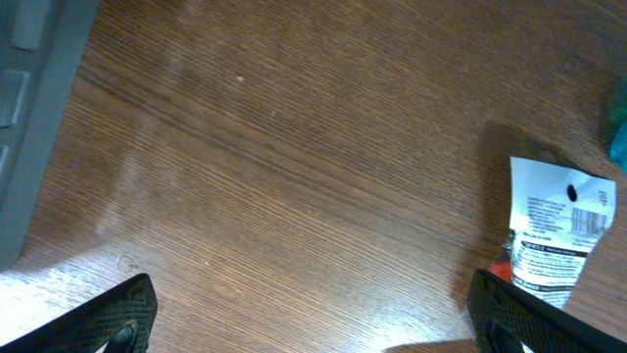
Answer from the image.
1. Horizontal alignment with the packet requires moving which way, left or right?
Right
2. Quick one: depth of the packet, in m?
Around 0.171m
